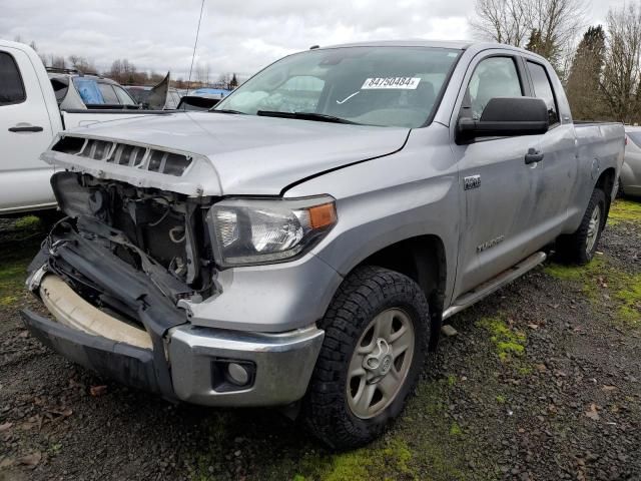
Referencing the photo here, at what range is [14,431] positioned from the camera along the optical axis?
2.39 metres

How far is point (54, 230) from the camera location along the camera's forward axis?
2.74m

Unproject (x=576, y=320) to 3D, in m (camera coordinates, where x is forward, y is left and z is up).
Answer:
(3.93, -1.91, -0.59)

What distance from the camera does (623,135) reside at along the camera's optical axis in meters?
5.19

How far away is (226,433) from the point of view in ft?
7.95

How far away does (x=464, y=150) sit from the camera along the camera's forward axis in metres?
2.69

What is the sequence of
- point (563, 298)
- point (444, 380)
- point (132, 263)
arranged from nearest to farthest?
point (132, 263) < point (444, 380) < point (563, 298)

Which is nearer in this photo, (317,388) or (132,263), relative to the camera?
(317,388)

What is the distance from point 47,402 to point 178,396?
1120 millimetres

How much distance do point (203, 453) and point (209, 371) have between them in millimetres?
673

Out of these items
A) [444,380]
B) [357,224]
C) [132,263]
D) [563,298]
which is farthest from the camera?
[563,298]

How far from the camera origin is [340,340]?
200 cm

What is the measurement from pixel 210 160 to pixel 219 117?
1.15m

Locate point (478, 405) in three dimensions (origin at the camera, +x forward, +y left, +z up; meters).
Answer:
(2.76, -0.83, -0.86)

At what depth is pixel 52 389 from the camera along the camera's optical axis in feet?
8.89

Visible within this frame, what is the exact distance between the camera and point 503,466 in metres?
2.32

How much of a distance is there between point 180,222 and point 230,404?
771mm

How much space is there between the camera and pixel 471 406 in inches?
108

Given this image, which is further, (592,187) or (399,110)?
(592,187)

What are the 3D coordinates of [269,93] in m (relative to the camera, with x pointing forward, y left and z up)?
(3.36, 0.32, 0.94)

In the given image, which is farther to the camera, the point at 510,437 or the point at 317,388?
the point at 510,437

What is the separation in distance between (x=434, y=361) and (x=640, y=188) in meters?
8.29

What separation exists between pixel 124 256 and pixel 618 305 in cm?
380
